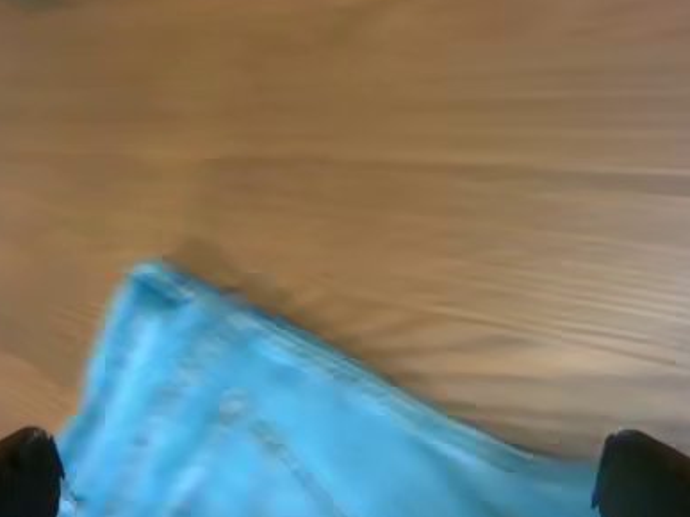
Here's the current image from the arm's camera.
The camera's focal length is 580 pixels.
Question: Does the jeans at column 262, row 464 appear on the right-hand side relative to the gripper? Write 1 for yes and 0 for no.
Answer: 0

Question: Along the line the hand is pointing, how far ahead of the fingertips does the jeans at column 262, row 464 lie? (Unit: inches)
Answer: Approximately 6.9 inches

